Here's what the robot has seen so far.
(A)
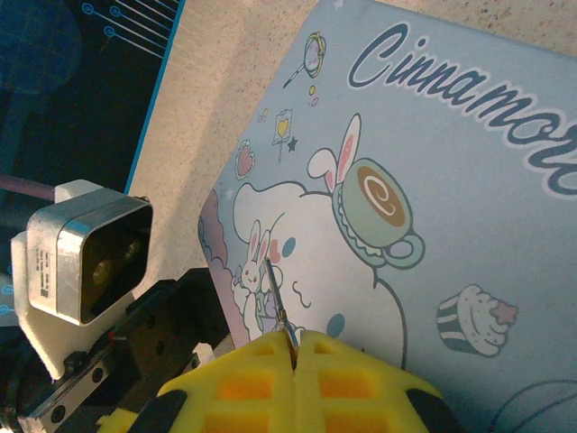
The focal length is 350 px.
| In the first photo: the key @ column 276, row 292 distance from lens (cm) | 12 |
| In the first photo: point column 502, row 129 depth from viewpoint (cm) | 8 |
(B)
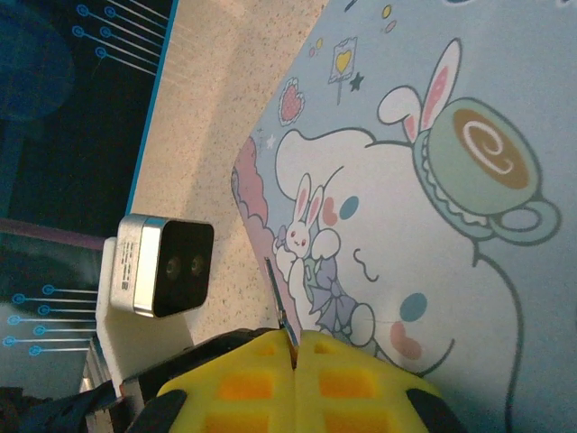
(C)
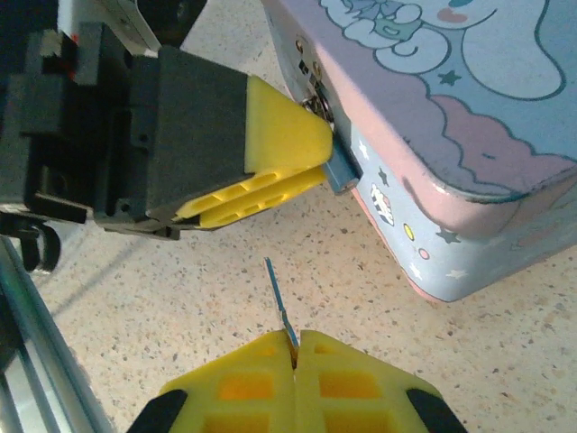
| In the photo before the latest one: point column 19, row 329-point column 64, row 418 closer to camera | point column 64, row 418 |
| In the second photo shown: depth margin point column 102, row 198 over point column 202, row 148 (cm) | 26 |
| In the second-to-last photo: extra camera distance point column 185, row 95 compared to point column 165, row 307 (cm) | 34 |
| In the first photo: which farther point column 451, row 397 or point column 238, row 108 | point column 238, row 108 |
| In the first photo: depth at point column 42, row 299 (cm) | 13 |
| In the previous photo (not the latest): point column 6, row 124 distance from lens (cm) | 56 |
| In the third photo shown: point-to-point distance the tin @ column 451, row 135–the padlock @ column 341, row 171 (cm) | 6 |
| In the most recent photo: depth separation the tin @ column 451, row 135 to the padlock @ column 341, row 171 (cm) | 5 |
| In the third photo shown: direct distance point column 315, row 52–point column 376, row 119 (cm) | 4 |
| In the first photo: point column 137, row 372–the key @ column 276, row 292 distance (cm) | 9 |
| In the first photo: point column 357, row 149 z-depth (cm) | 11 |
